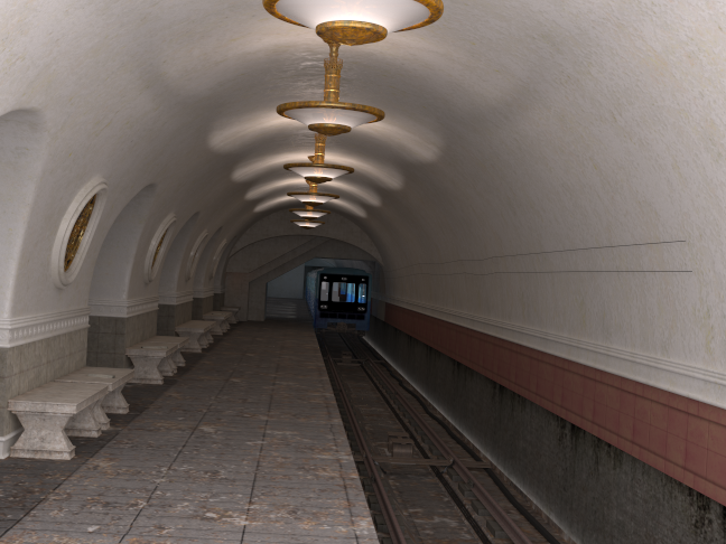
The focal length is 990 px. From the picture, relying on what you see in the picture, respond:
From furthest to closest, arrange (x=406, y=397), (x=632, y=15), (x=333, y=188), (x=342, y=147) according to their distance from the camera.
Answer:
(x=333, y=188) > (x=406, y=397) > (x=342, y=147) > (x=632, y=15)

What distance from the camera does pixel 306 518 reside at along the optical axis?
712cm

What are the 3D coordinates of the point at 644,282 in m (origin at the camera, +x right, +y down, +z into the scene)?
(2.43, 0.09, 8.75)

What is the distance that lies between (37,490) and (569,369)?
6.13m

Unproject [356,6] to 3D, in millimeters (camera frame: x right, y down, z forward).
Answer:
(-35, -1401, 5254)

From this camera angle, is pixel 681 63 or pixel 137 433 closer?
pixel 681 63

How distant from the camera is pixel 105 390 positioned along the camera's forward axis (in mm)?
10005

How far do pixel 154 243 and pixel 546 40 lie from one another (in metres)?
9.42

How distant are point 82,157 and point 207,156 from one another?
5.55 metres

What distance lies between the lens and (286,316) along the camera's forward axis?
40649mm

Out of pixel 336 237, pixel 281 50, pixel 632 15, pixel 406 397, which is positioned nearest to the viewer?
pixel 632 15

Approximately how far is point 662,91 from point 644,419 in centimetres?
327

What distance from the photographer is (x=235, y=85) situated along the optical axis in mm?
10877

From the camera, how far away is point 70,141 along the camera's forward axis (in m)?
8.41

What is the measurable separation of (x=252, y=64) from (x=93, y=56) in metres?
3.05

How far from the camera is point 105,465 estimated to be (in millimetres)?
8536

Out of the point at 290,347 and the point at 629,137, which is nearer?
the point at 629,137

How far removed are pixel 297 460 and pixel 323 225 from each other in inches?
951

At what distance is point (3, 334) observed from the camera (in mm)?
8512

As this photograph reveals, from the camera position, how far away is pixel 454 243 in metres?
18.0

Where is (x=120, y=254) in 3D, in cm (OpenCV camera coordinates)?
(-357, -26, 1445)

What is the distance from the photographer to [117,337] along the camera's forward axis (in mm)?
14504

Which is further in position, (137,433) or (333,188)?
(333,188)
